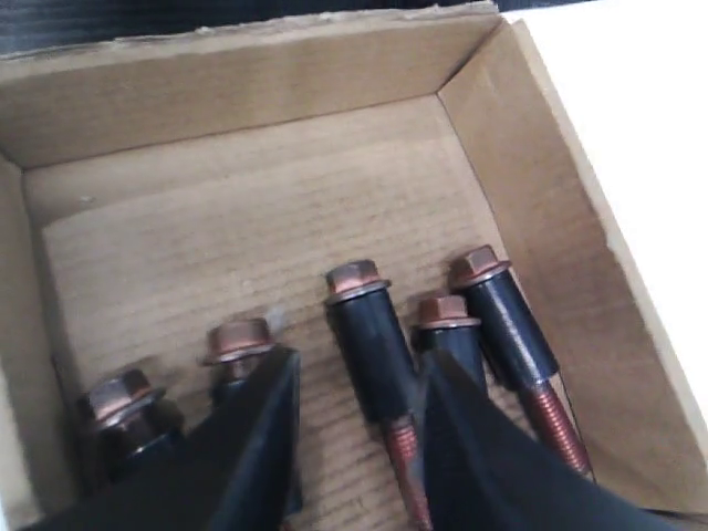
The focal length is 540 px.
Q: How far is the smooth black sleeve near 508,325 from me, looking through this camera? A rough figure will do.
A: 6 in.
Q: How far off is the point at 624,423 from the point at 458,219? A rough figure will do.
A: 3 in.
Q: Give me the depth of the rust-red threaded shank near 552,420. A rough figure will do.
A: 7 in.
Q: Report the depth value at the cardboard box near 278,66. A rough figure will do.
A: 6 in.
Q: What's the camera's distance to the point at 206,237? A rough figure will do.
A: 6 in.
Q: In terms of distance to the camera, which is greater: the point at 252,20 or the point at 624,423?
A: The point at 252,20.
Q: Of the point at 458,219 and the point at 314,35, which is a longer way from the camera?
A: The point at 458,219.
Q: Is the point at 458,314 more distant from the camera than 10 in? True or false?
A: False.
